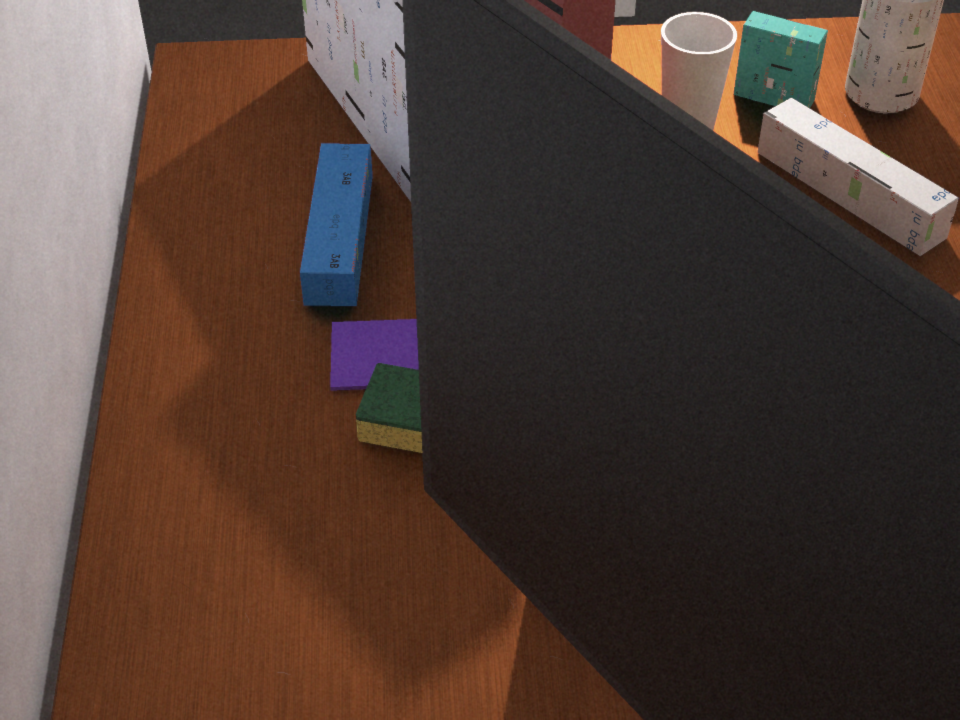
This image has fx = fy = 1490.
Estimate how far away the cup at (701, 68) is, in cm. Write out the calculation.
Actual size ≈ 5.9 cm
Opposite edges: (661, 59), (726, 75)
Size in pixels = sqrt((726 - 661)^2 + (75 - 59)^2) = 67 px
Distance = focal length * actual size / size in pixels = 1490 * 5.9 / 67 = 131.2 cm
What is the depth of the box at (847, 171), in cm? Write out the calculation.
Actual size ≈ 19.3 cm
Opposite edges: (763, 121), (948, 232)
Size in pixels = sqrt((948 - 763)^2 + (232 - 121)^2) = 216 px
Distance = focal length * actual size / size in pixels = 1490 * 19.3 / 216 = 133.1 cm
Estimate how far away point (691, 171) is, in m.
0.551
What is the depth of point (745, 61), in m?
1.405
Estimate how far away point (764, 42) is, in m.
1.382
